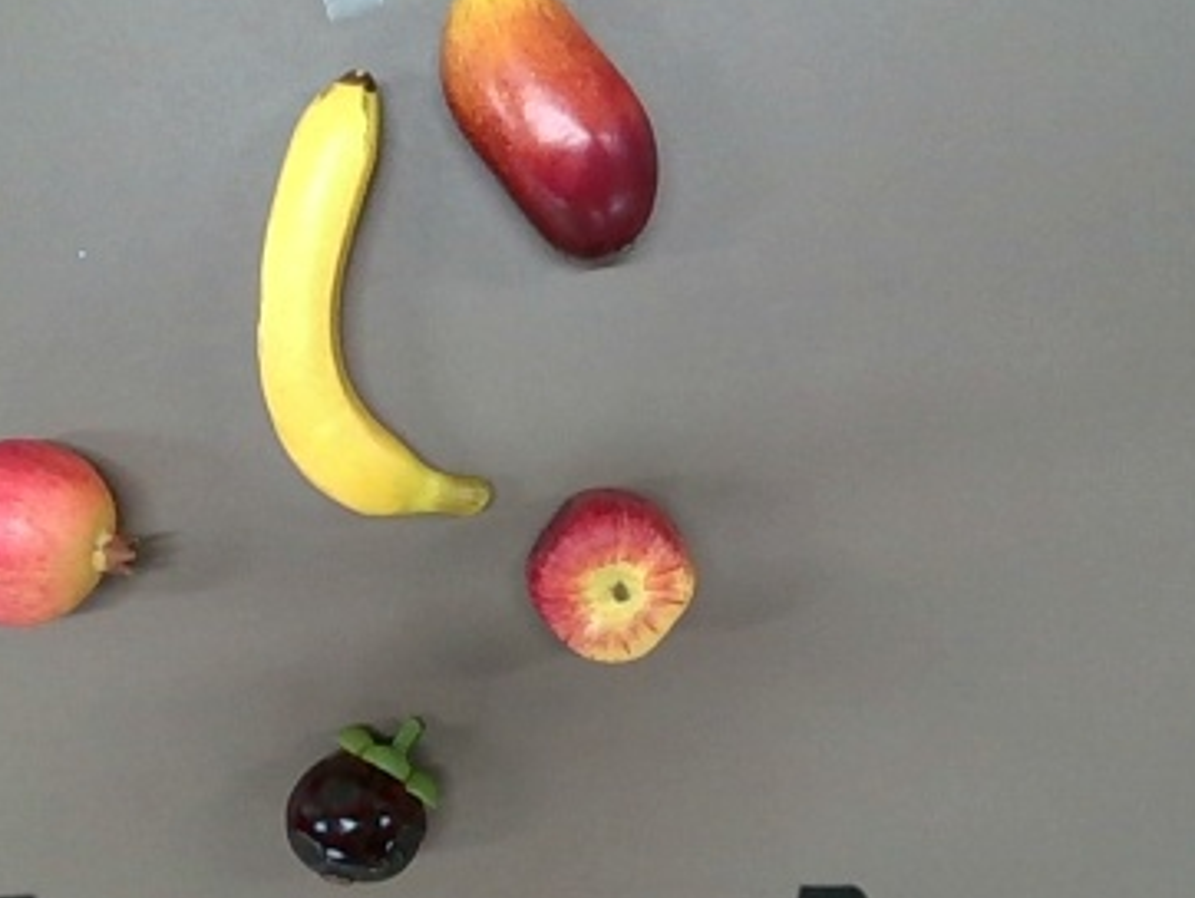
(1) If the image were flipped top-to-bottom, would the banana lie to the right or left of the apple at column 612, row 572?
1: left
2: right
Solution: 1
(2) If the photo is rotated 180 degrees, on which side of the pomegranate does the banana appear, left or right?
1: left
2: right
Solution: 1
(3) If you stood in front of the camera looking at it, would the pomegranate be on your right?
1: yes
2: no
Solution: 1
